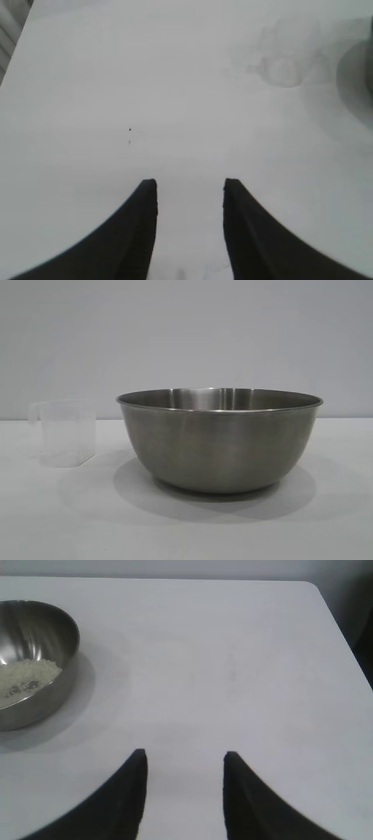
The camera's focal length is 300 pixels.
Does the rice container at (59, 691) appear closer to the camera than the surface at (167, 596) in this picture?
yes
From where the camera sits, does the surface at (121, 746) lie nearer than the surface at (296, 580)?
yes
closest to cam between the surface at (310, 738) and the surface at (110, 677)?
the surface at (310, 738)
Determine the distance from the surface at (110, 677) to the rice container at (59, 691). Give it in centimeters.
roughly 6.7 centimetres
